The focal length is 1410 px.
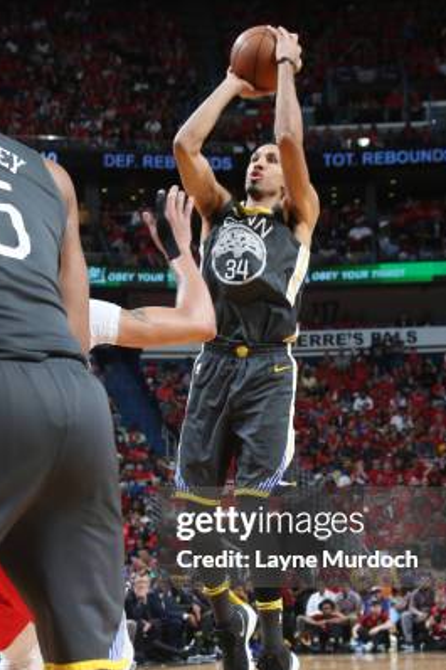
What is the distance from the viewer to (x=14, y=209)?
350cm

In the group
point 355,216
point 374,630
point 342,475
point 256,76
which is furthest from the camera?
point 355,216

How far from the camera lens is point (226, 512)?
27.5 ft

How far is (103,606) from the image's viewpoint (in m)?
3.39

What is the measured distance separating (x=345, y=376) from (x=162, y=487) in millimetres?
9265

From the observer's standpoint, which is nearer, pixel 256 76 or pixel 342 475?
pixel 256 76

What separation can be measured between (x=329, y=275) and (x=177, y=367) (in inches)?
178

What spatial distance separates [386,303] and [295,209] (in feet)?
100

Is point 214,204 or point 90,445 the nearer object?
point 90,445

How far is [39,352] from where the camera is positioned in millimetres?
3361

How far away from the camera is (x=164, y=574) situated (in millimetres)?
21513

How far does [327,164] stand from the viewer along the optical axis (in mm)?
35954

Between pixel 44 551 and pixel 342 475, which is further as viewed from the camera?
pixel 342 475

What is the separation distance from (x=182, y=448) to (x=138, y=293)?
29737mm

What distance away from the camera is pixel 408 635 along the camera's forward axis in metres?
22.8

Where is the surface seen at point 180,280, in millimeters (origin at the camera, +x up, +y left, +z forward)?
(171, 131, 4420)

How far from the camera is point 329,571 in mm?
23017

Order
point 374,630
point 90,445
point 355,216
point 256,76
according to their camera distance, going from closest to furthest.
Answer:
point 90,445, point 256,76, point 374,630, point 355,216

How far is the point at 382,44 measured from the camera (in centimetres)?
3943

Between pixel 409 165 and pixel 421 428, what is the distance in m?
7.89

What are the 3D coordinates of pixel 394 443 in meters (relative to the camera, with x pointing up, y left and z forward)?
(-2.37, -3.75, 30.75)

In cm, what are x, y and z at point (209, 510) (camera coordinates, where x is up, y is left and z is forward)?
(-91, 7, 733)

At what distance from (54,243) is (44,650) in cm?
101
